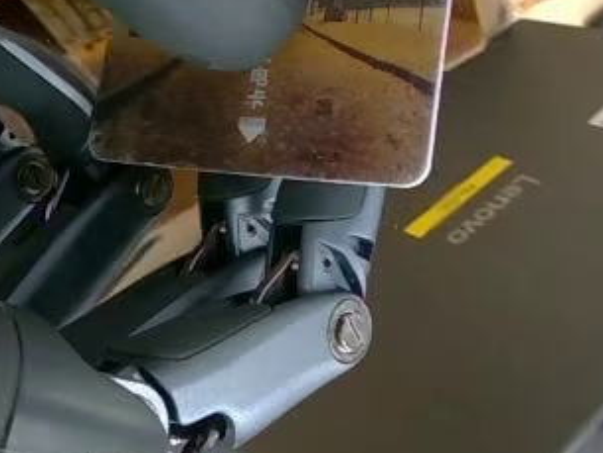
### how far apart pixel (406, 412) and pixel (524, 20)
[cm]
34.7cm.

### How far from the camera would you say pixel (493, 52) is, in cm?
57.6cm.

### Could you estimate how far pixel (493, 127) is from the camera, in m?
0.503m.

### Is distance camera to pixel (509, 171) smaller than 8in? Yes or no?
No.

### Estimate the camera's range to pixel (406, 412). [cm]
36.1cm.

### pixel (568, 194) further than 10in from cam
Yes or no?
Yes.

